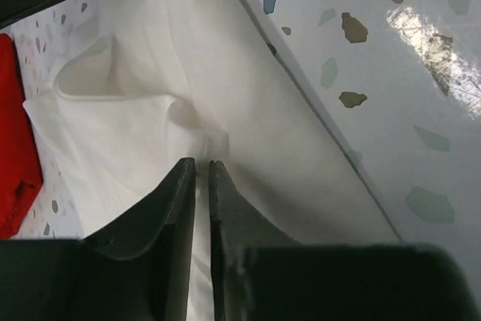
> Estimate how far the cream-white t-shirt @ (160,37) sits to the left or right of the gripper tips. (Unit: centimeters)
2.3 cm to the left, roughly.
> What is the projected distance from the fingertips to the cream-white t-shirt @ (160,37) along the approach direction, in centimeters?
The cream-white t-shirt @ (160,37) is 7.2 cm ahead.
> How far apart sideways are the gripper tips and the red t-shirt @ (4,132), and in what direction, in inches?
About 9.3 in to the left.
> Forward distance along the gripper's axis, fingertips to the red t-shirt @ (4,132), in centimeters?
17.5 cm more.
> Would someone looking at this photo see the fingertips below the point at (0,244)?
No.
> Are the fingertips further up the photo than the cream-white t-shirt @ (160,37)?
No.
